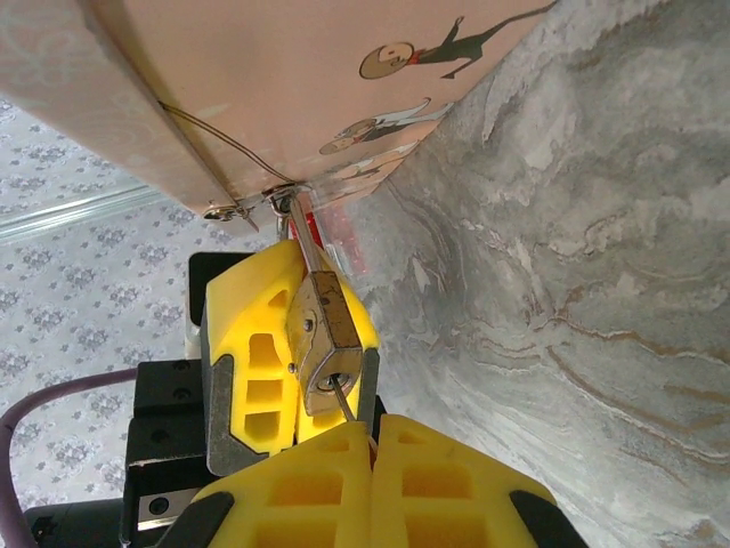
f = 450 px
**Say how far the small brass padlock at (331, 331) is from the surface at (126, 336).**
Approx. 30.4 in

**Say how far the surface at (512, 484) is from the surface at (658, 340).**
Approx. 1.6 in

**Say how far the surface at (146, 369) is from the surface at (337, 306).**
Approx. 4.1 in

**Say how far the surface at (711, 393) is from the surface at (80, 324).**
Approx. 35.0 in

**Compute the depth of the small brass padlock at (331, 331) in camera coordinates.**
Approx. 4.5 in

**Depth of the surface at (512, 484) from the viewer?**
Approx. 2.5 in

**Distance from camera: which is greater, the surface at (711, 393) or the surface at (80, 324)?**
The surface at (80, 324)

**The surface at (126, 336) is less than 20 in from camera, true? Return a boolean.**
False

